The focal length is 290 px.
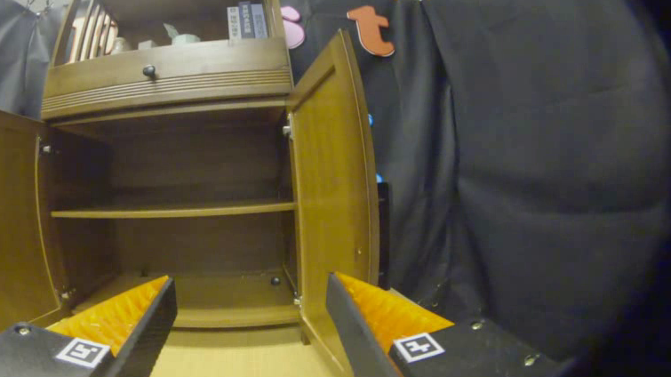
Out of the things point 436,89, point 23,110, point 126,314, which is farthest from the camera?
point 436,89

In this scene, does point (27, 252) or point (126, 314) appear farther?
point (27, 252)

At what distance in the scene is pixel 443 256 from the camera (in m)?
1.126

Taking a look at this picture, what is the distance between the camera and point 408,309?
118mm

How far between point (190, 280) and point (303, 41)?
3.385 feet

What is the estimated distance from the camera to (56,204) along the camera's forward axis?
0.397m

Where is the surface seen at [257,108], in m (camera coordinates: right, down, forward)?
(-0.148, -0.177, 0.522)

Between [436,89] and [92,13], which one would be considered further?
[436,89]

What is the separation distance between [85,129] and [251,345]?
71.0 centimetres

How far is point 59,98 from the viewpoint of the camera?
0.351m

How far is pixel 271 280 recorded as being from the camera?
0.810 meters

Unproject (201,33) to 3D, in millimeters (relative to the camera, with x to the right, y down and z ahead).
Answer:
(-427, -612, 765)

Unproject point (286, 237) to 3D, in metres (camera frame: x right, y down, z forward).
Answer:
(-0.137, 0.164, 0.813)

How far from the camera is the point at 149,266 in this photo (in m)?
0.742

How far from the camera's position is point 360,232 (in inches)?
11.74

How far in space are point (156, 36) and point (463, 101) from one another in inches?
46.98

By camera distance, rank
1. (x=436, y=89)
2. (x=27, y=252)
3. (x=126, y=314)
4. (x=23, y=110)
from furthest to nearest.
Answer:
1. (x=436, y=89)
2. (x=23, y=110)
3. (x=27, y=252)
4. (x=126, y=314)

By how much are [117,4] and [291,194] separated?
93.1cm

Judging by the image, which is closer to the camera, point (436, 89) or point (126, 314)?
point (126, 314)

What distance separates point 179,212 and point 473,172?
99.2 cm

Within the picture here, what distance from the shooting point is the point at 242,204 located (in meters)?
0.587

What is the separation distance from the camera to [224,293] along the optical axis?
28.08 inches

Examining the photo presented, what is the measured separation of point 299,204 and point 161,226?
521mm
